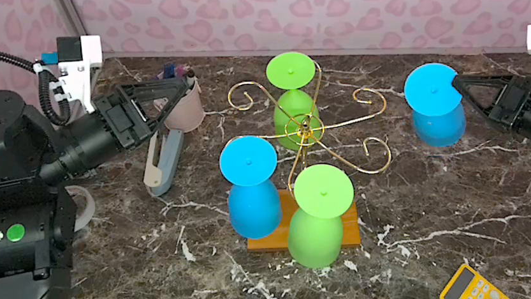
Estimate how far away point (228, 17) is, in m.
1.172
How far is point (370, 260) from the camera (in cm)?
89.0
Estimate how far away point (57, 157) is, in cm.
48.9
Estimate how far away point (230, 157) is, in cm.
63.2
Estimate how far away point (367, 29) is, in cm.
120.8
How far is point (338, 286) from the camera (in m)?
0.860
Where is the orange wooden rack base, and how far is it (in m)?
(350, 225), 0.918 m
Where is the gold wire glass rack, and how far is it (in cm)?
(308, 128), 68.7 cm
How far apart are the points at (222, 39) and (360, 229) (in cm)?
59.8
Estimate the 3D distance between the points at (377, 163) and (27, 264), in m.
0.730
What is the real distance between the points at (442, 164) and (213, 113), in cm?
52.3
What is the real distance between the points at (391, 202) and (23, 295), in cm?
70.3
